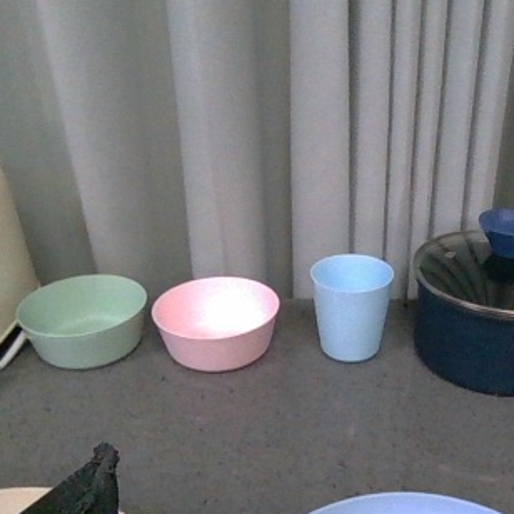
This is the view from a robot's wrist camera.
In a horizontally flipped, selfie-style version of this photo, is the dark blue saucepan on the right or left?
Answer:
Left.
Were the photo reflected across its vertical midline, where would the dark blue saucepan end up, right or left?
Answer:
Left.
Relative to the light blue cup, is steering to the right a move toward or away from it?
Answer:
Toward.
